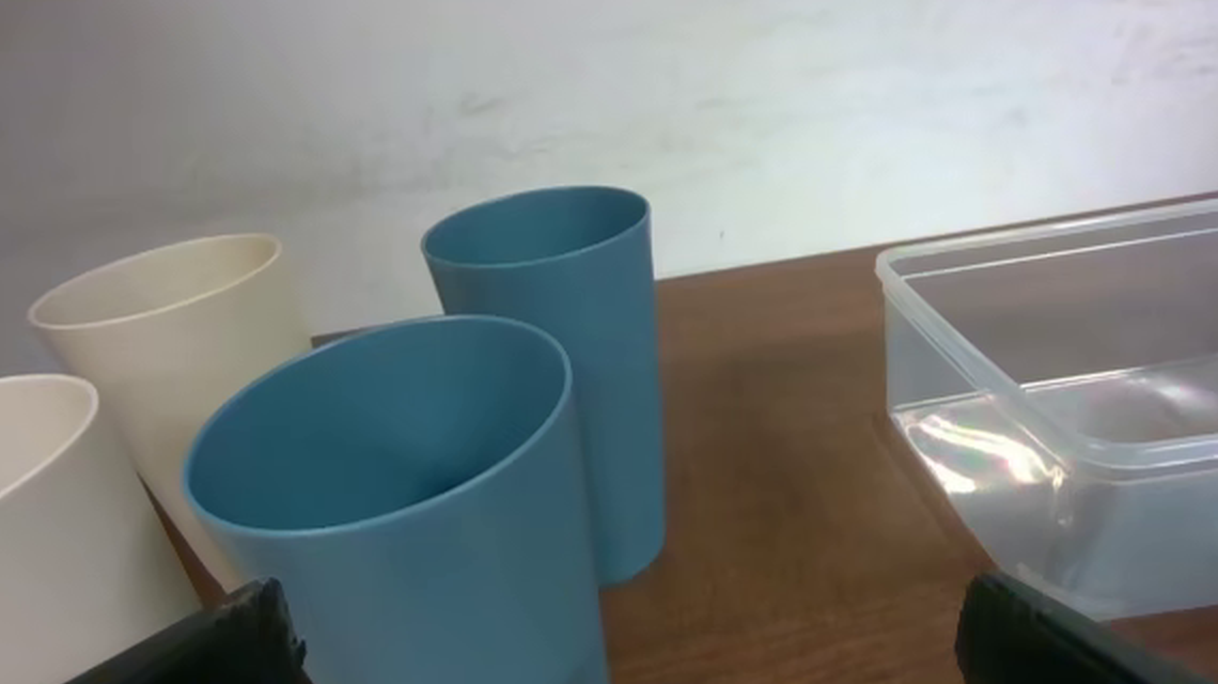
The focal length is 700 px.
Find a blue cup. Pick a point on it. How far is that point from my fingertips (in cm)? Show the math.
Where the fingertips would meet: pixel (627, 612), depth ≈ 9.5 cm
Blue cup: pixel (387, 475), depth ≈ 22.9 cm
Forward = object depth - fingertip depth = 22.9 - 9.5 = 13.4 cm
Right of the fingertips ≈ -8.1 cm
Down from the fingertips ≈ 0.2 cm
Total distance = √(forward² + right² + down²) = √(13.4² + (-8.1)² + 0.2²) = 15.7 cm
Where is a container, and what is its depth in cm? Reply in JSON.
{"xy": [1099, 340], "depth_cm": 40.1}
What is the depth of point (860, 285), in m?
0.571
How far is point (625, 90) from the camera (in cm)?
56.4
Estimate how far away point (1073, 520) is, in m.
0.253
